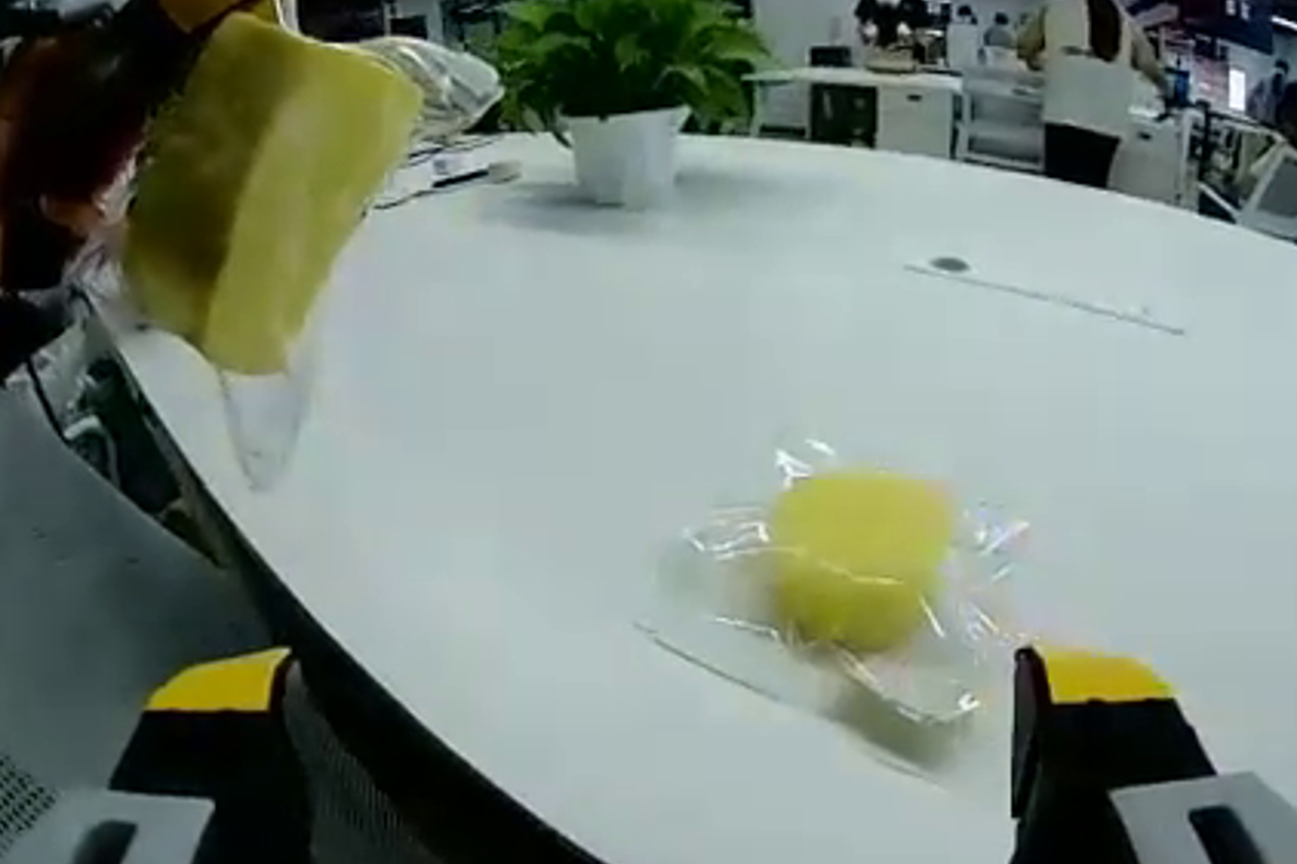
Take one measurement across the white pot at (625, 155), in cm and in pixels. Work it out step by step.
True size ≈ 13.0 cm
Edge pixels: (576, 165), (674, 157)
Apparent size = √((674 − 576)² + (165 − 157)²) = 98 px
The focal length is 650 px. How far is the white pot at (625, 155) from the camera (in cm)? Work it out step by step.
Distance from the camera = focal length × true size / apparent size = 650 × 13.0 / 98 = 86.2 cm
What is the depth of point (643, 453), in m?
0.376
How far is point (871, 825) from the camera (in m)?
0.174
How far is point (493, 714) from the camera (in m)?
0.227
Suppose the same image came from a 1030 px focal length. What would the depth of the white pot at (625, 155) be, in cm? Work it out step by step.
Distance from the camera = focal length × true size / apparent size = 1030 × 13.0 / 98 = 136.6 cm
